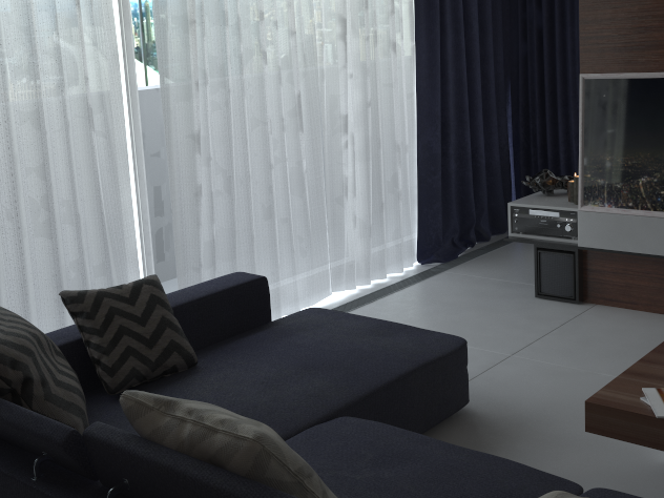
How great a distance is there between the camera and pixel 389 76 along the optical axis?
5.46 meters

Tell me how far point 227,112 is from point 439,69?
1846 mm

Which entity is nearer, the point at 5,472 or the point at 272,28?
the point at 5,472

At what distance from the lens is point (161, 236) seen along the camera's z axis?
4.54 metres

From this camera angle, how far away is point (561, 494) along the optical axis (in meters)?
1.79

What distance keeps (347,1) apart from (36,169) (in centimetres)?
215

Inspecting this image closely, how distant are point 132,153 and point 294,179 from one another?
3.32ft

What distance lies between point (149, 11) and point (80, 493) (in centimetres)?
270

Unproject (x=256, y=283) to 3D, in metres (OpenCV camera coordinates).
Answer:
(-0.32, 0.14, 3.92)

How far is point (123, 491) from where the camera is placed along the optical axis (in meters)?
2.23

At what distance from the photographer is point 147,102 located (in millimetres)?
4380

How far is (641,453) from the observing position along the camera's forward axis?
332 cm

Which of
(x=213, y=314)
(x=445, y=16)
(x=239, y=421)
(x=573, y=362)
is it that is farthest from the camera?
(x=445, y=16)

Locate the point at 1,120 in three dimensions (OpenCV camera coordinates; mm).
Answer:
(-1317, -512, 3612)

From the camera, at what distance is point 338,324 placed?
3879 mm

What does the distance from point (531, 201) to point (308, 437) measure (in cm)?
275

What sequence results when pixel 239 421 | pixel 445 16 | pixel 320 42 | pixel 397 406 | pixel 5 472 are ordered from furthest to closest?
pixel 445 16 > pixel 320 42 > pixel 397 406 > pixel 5 472 > pixel 239 421

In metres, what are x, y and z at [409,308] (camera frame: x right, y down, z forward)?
(0.41, 0.32, 5.08)

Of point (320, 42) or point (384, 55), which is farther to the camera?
point (384, 55)

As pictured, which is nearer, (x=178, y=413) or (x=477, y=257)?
(x=178, y=413)

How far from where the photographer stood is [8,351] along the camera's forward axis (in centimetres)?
256

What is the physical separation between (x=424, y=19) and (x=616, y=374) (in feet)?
8.66

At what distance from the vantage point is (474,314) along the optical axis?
16.1ft
